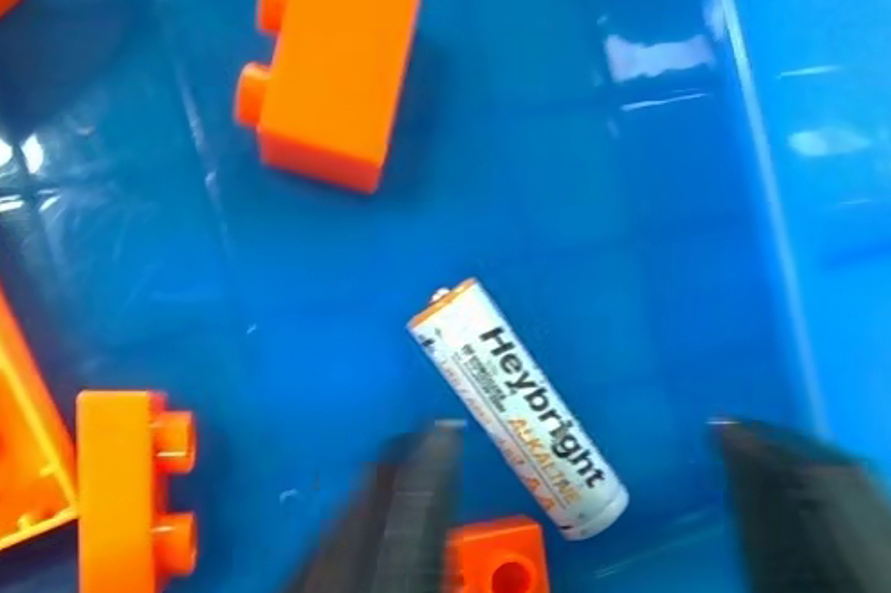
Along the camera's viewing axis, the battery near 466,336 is 13 cm out.
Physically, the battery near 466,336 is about 5 cm in length.
